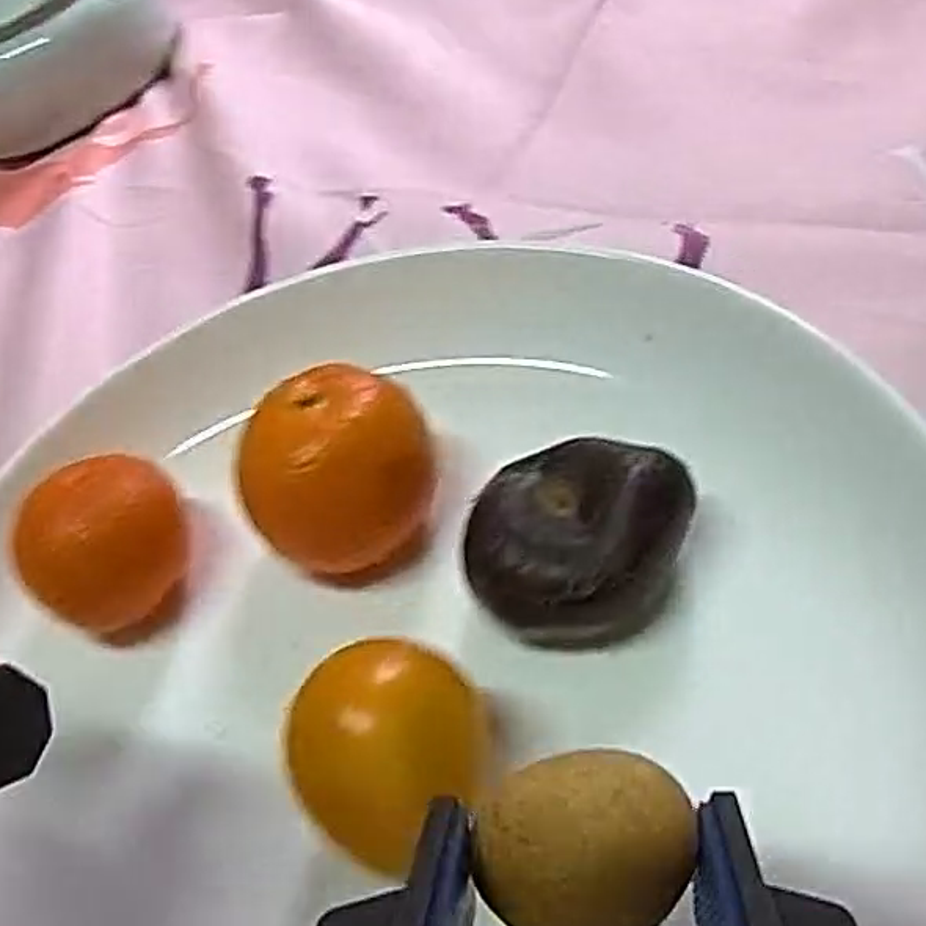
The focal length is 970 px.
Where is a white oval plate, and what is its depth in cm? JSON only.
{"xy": [842, 664], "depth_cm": 18.7}
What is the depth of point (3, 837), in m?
0.193
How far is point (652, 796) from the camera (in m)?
0.114
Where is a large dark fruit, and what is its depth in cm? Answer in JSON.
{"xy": [572, 543], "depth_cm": 19.0}
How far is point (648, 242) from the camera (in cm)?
28.0
